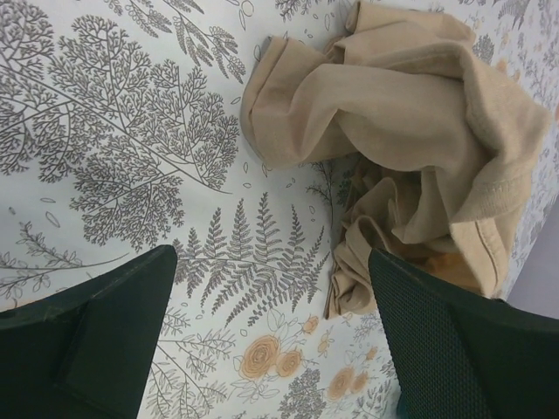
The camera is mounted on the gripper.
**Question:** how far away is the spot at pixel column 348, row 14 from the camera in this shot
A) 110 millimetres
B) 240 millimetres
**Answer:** B

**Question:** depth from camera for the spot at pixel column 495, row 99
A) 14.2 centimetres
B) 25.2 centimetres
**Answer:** A

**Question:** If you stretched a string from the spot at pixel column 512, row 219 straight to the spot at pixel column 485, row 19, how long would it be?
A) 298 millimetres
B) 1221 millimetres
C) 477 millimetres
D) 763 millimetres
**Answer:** A

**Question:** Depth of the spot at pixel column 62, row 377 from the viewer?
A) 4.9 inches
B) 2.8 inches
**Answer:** B

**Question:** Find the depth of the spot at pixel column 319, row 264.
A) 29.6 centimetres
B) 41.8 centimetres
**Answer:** A

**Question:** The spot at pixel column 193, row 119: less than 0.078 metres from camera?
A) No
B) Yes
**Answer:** A

